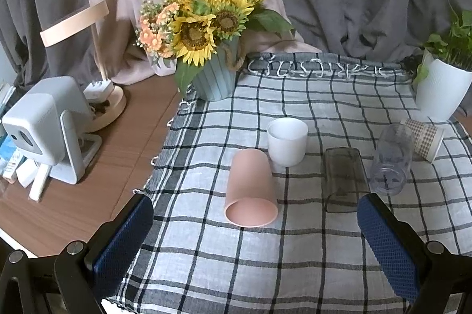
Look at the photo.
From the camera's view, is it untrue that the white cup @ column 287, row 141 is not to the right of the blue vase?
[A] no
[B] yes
B
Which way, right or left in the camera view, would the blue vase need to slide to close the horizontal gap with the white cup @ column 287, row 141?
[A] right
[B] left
A
